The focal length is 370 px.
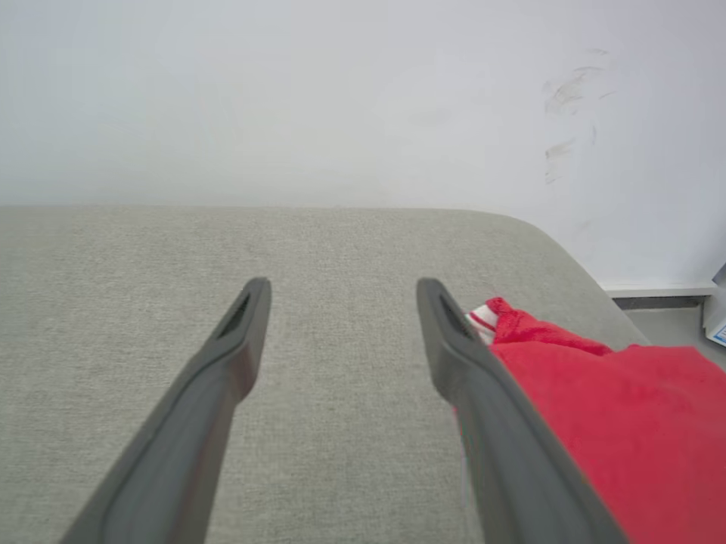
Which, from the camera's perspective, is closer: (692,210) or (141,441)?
(141,441)

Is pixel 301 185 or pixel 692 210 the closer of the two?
pixel 301 185

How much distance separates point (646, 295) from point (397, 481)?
2.936 feet

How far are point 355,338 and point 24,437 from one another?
8.11 inches

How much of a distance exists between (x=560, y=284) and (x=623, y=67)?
0.39 meters

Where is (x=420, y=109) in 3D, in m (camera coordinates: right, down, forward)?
(0.082, -0.233, 0.532)

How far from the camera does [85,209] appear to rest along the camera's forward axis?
0.40m

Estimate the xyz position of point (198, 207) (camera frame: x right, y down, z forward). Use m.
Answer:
(-0.194, -0.077, 0.425)

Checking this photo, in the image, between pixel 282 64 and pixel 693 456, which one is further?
pixel 282 64

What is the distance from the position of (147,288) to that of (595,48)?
62.9 centimetres

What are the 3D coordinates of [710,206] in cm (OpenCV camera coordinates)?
(66.5, -12.5, 72.8)

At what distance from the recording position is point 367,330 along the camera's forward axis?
0.28 m

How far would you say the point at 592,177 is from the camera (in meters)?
0.65

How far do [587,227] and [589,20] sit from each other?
1.165 ft

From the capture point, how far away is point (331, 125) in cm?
52.9

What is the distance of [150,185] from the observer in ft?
1.79

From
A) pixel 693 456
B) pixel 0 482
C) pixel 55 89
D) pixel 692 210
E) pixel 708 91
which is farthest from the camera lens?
pixel 692 210

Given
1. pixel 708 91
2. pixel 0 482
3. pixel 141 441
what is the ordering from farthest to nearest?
pixel 708 91
pixel 0 482
pixel 141 441

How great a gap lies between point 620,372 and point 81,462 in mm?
324

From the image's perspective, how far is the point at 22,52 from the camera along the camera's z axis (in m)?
0.42

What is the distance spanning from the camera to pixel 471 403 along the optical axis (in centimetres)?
7.8

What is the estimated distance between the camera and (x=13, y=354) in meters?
0.23

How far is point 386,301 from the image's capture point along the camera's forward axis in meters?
0.31
